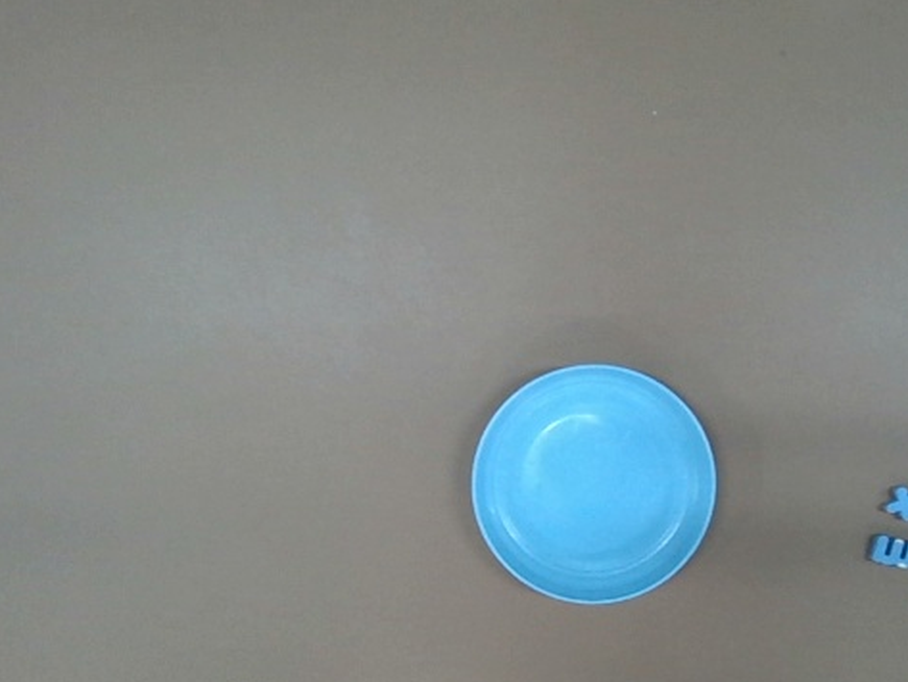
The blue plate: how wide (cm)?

Measured across, the blue plate comes to 20.1 cm.

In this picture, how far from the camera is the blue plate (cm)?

The distance from the camera to the blue plate is 63.1 cm.

